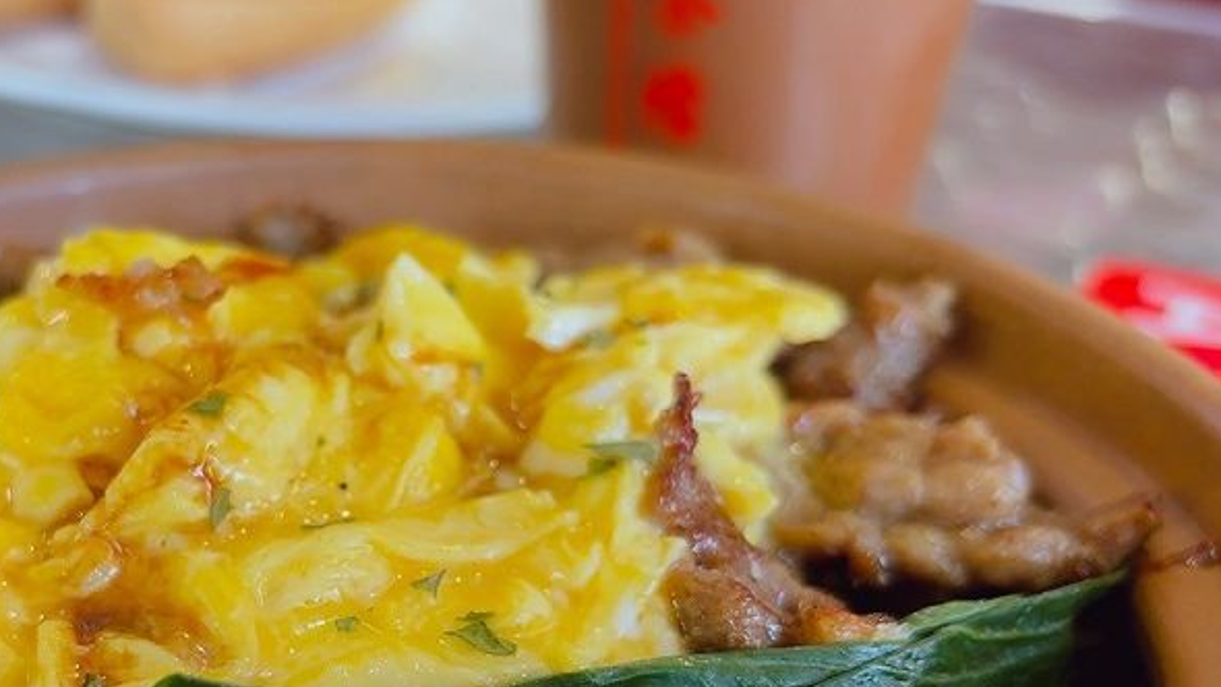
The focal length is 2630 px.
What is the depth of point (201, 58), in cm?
50.3
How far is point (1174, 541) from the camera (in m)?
0.273
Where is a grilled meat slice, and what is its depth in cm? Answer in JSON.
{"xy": [938, 508], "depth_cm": 28.5}
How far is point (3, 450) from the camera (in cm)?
27.1
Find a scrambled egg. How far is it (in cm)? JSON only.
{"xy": [290, 481], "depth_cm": 27.0}
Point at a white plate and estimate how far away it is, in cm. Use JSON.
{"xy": [328, 94], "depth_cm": 51.9}
